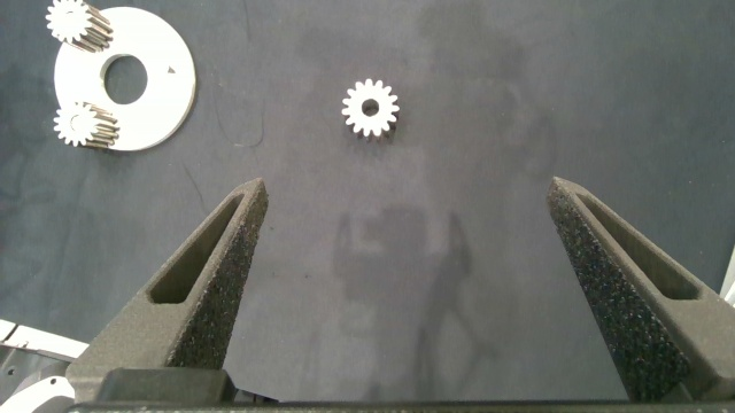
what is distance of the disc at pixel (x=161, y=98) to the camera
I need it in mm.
359 millimetres
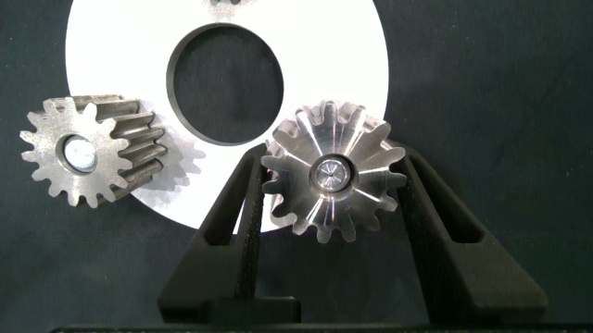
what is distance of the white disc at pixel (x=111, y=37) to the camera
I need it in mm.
123 millimetres
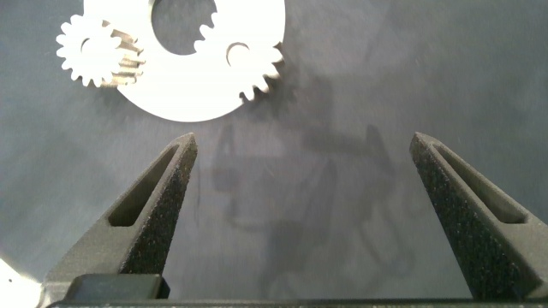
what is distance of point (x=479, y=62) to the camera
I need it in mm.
183 millimetres
